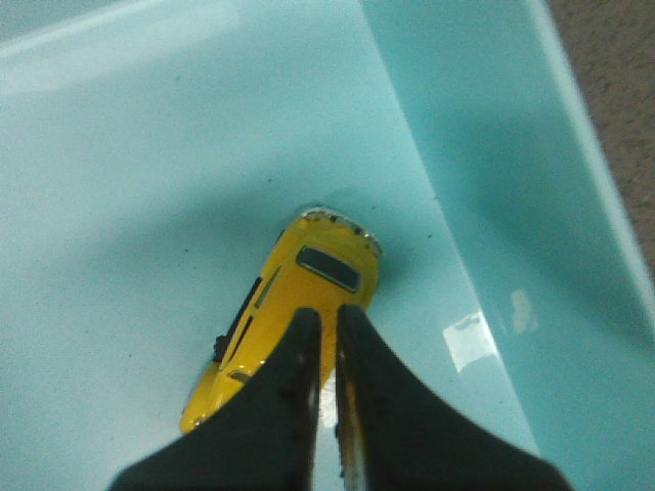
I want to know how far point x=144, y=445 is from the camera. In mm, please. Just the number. 207
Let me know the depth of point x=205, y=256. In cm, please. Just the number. 21.2
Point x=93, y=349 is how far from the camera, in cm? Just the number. 20.7
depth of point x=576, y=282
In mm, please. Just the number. 173
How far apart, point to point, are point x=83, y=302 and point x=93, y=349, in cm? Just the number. 2.0
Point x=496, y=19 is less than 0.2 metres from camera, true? yes
